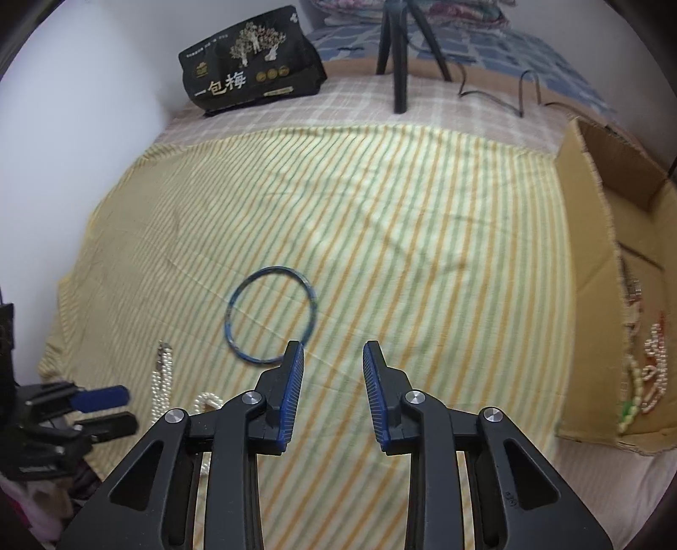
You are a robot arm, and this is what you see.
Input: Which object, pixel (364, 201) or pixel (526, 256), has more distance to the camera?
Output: pixel (364, 201)
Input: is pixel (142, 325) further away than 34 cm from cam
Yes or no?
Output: no
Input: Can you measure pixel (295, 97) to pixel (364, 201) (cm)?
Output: 25.9 cm
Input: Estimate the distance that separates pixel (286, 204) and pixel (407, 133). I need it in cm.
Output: 13.7 cm
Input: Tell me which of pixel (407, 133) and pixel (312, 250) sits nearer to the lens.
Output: pixel (312, 250)
